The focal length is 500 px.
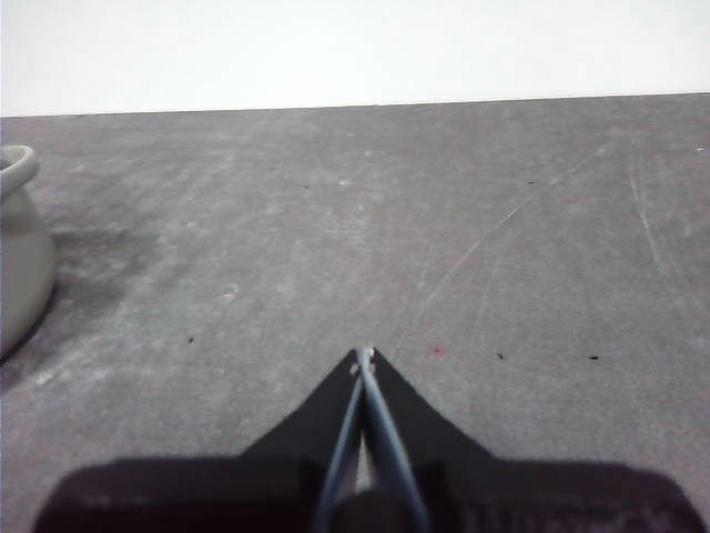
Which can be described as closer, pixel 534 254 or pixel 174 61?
pixel 534 254

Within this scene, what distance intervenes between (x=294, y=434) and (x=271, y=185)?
0.456 m

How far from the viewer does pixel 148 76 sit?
75.4cm

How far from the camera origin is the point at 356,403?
0.352 feet

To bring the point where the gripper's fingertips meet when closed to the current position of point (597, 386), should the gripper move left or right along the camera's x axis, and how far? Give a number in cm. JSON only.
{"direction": "right", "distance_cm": 12.6}

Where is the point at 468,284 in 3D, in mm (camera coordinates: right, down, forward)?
(74, 14, 353)

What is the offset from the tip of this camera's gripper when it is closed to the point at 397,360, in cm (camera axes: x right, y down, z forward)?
(2.0, 3.1, 16.3)

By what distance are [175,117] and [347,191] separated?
1.292 feet

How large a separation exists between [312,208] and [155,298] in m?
0.167

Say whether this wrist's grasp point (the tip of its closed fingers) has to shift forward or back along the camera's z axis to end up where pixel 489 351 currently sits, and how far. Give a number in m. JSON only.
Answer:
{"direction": "forward", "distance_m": 0.164}

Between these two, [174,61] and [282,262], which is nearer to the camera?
[282,262]

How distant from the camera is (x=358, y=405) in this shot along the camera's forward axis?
0.111 metres

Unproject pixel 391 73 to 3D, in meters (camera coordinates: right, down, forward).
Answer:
(0.039, -0.274, 0.718)

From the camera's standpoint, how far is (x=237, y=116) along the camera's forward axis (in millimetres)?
733

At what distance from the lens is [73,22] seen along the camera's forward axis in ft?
2.363

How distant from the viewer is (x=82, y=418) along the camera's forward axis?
276mm

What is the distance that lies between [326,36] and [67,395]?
58.1 centimetres

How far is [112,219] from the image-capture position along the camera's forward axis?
0.477 meters

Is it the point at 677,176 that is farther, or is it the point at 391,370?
the point at 677,176

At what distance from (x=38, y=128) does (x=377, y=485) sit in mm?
843

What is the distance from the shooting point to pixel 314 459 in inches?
3.02

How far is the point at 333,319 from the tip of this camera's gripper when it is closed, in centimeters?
19.9

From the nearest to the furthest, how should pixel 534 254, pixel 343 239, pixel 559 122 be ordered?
pixel 534 254
pixel 343 239
pixel 559 122

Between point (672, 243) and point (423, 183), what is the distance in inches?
8.68

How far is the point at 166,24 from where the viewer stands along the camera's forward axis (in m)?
0.712

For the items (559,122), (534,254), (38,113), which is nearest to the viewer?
(534,254)

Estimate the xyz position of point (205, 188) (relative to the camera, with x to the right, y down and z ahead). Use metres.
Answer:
(-0.165, -0.080, 0.524)
